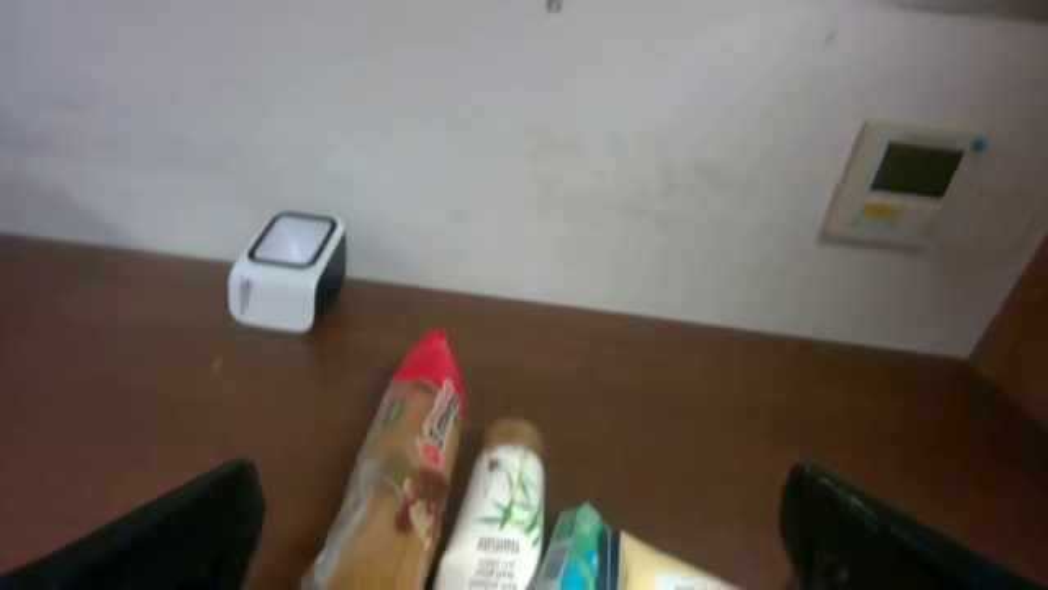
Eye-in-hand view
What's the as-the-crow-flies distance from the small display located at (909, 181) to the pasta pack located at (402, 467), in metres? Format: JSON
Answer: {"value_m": 0.606}
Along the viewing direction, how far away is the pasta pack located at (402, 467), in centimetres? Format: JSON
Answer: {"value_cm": 32.1}
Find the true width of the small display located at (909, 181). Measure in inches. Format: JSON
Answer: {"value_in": 2.1}
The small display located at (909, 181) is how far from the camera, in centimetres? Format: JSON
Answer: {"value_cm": 57.8}
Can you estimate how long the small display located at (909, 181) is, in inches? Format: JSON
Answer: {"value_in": 3.2}
